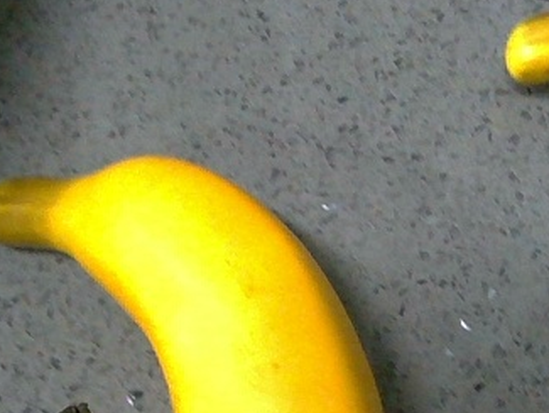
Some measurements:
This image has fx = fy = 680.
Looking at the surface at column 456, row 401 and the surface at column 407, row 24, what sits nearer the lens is the surface at column 456, row 401.
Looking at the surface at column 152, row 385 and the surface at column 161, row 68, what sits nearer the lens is the surface at column 152, row 385.
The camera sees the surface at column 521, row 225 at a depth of sixteen centimetres.
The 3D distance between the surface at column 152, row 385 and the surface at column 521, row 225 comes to ten centimetres.
